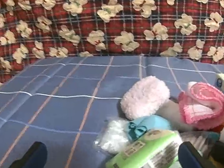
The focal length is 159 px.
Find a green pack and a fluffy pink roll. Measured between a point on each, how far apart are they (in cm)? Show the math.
Green pack: pixel (142, 164), depth ≈ 11.7 cm
Fluffy pink roll: pixel (143, 97), depth ≈ 21.2 cm
Offset in the image plane ≈ 5.7 cm
Depth offset = 21.2 - 11.7 = 9.5 cm
Distance = √(offset in the image plane² + depth offset²) = √(5.7² + 9.5²) = 11.1 cm
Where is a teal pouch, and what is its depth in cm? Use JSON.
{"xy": [146, 125], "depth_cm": 17.9}
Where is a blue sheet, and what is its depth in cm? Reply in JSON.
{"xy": [12, 128], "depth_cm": 21.9}
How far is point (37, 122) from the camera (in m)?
0.23
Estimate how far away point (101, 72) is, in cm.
40.1
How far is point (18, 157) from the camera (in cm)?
17.2
